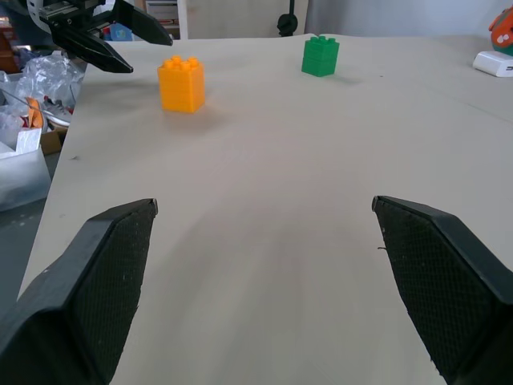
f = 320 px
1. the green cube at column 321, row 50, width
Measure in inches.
It's about 1.7 in across.
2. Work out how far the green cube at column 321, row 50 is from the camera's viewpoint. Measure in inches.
15.5 in from the camera.
